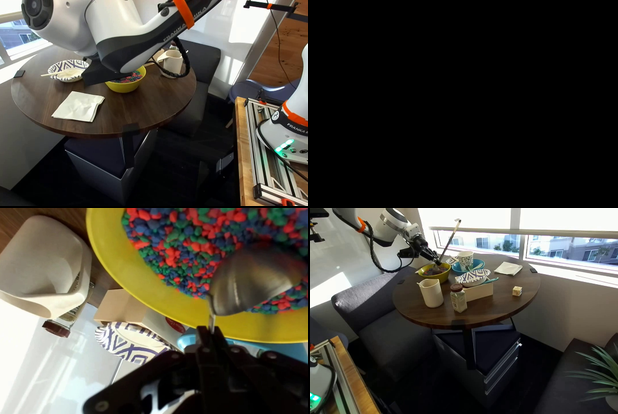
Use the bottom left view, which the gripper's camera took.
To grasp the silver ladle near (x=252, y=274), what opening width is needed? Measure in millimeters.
About 34 millimeters.

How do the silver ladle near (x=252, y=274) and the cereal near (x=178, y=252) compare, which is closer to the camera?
I'd say the silver ladle.

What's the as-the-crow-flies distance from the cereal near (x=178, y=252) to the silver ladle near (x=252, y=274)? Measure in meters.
I'd say 0.070 meters.

